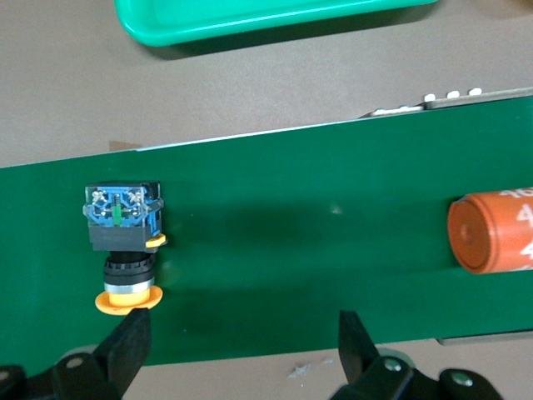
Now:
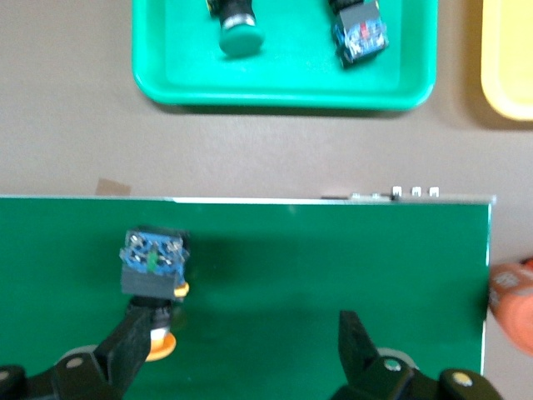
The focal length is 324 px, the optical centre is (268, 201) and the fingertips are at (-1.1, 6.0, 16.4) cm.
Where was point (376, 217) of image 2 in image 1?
[403, 130]
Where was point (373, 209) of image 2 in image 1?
[398, 121]
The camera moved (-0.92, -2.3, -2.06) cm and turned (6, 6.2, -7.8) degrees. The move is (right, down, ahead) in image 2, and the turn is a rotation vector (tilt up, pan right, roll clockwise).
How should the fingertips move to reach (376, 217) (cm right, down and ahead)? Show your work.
Match in image 1: (403, 130)
Lens distortion: small
Without the rotation = (403, 130) rotated by (-6, -6.2, 7.8) degrees = (368, 182)
Parallax in y = 182 − 217 = -35 px
Pixels from centre = 182 − 201 = -19 px
Depth = (focal length × move down − pixels from centre × move ahead) / parallax = (324 × (-2.3) − (-19) × (-2.06)) / (-35) = (-745.2 − 39.14) / (-35) = -784.34 / (-35) = 22.4 cm
Right of the camera = (x − centre x) × depth / focal length = (376 − 268) × 22.4 / 324 = 7.5 cm
Down from the camera = (y − centre y) × depth / focal length = (217 − 201) × 22.4 / 324 = 1.1 cm
Offset = (right, down, depth) − fingertips = (7.5, 1.1, 22.4) − (-1.1, 6.0, 16.4) = (8.6, -4.9, 6.0) cm
Between the fingers? no
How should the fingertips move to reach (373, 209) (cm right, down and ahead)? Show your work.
Match in image 1: (398, 121)
Lens distortion: small
Without the rotation = (398, 121) rotated by (-6, -6.2, 7.8) degrees = (364, 173)
Parallax in y = 173 − 209 = -36 px
Pixels from centre = 173 − 201 = -28 px
Depth = (focal length × move down − pixels from centre × move ahead) / parallax = (324 × (-2.3) − (-28) × (-2.06)) / (-36) = (-745.2 − 57.68) / (-36) = -802.88 / (-36) = 22.3 cm
Right of the camera = (x − centre x) × depth / focal length = (373 − 268) × 22.3 / 324 = 7.2 cm
Down from the camera = (y − centre y) × depth / focal length = (209 − 201) × 22.3 / 324 = 0.6 cm
Offset = (right, down, depth) − fingertips = (7.2, 0.6, 22.3) − (-1.1, 6.0, 16.4) = (8.3, -5.4, 5.9) cm
Between the fingers? no
